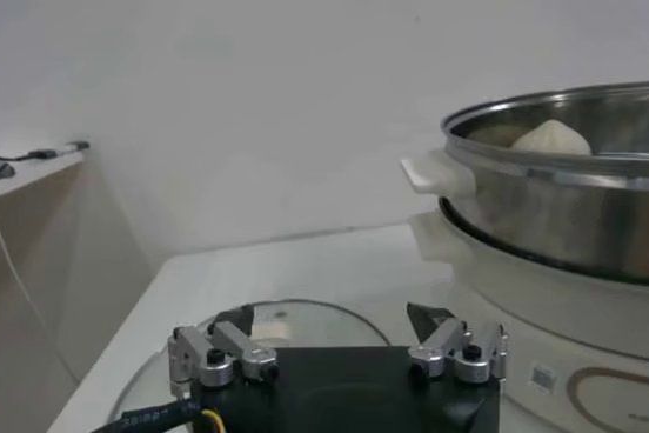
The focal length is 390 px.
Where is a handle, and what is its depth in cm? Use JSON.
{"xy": [440, 177], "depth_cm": 29.3}
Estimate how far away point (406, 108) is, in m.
0.61
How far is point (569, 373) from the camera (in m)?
0.27
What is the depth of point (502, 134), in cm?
42.1
